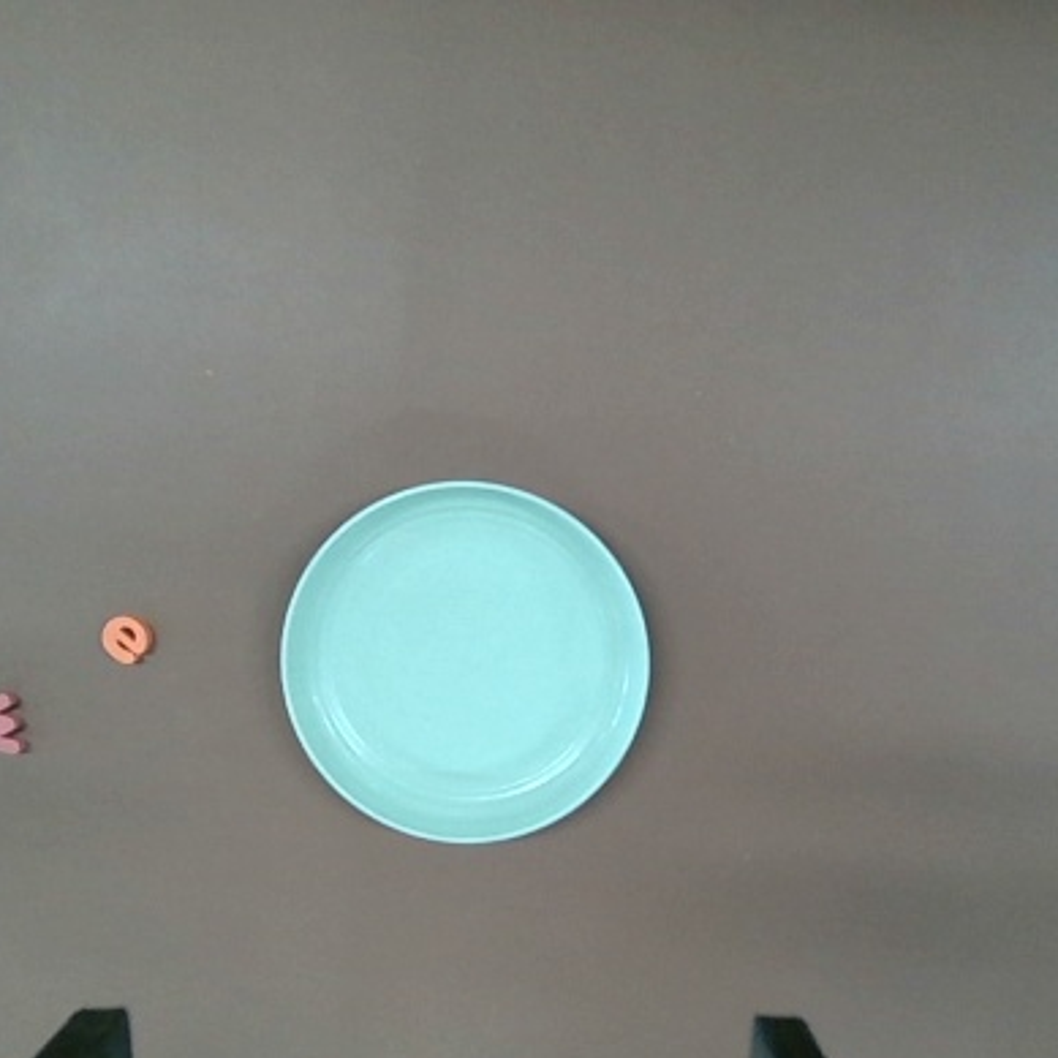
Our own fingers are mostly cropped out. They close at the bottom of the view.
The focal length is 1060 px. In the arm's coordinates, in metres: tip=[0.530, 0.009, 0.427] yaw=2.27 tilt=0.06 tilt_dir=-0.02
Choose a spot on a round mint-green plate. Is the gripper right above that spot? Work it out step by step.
Round mint-green plate: pixel (463, 664)
Going straight down, the gripper lands at: (523, 642)
Gap right in the image ~ -0.034 m
Gap up in the image ~ -0.013 m
Image right, in the arm's axes = (cos(yaw), sin(yaw)) = (cos(2.27), sin(2.27)) = (-0.644, 0.765)
Image up, in the arm's axes = (-sin(yaw), cos(yaw)) = (-0.765, -0.644)
Move = gap right * image right + gap up * image up = -0.034 * (-0.644, 0.765) + (-0.013) * (-0.765, -0.644) = (0.032, -0.018) m
Target = tip + move = (0.530, 0.009) + (0.032, -0.018) = (0.562, -0.009) m
Distance to move = sqrt(0.032**2 + (-0.018)**2) = 0.037 m
Lined up (within 0.02 m)? 0.037 >= 0.02, so no
